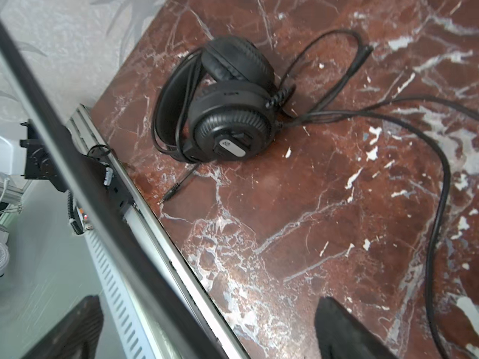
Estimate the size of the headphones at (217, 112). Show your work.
Physical span ≈ 15.3 cm
Opposite edges: (183, 162), (260, 52)
Apparent span = √((260 − 183)² + (162 − 52)²) = 134 px
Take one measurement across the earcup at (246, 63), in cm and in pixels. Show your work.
Physical span ≈ 8.5 cm
Opposite edges: (202, 53), (272, 69)
Apparent span = √((272 − 202)² + (69 − 53)²) = 72 px
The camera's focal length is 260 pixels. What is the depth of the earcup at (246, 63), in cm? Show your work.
Depth = focal length × physical span / apparent span = 260 × 8.5 / 72 = 30.7 cm
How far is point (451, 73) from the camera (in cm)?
23.9
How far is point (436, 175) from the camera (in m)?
0.22
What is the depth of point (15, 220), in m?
0.67
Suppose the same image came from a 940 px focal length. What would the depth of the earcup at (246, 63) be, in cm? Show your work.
Depth = focal length × physical span / apparent span = 940 × 8.5 / 72 = 111.0 cm
